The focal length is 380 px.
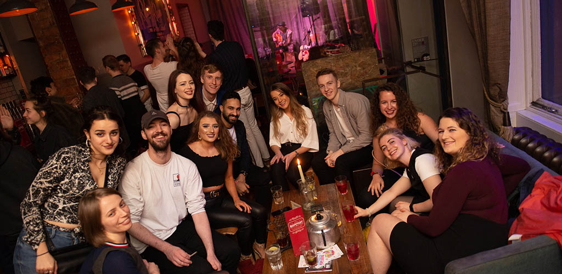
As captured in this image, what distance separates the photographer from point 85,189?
7.43ft

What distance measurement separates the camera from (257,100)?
6949mm

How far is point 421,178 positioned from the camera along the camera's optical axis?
251cm

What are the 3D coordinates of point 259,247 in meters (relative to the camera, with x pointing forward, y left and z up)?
(3.10, 0.17, -0.91)

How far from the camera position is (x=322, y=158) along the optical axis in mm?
3725

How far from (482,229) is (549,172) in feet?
1.59

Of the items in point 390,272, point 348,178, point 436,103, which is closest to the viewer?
point 390,272

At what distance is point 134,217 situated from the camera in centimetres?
254

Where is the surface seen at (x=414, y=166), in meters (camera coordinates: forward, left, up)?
(2.58, -0.91, -0.20)

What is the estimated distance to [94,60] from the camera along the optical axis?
6332 millimetres

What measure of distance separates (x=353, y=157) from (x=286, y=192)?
0.86 metres

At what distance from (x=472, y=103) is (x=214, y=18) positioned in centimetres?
707

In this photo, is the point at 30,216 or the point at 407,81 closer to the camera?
the point at 30,216

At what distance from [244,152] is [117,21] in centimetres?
412

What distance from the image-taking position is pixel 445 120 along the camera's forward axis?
7.40ft

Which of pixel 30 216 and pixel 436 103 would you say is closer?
pixel 30 216

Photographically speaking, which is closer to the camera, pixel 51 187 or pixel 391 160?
pixel 51 187

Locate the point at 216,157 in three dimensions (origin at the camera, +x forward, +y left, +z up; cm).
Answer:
(311, 53, -17)

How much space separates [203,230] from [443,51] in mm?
3170

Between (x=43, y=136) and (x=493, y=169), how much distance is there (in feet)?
11.2

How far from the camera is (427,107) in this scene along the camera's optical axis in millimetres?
4617

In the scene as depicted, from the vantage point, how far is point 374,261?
2367 millimetres

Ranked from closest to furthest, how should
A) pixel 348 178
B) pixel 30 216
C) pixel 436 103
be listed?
pixel 30 216 → pixel 348 178 → pixel 436 103
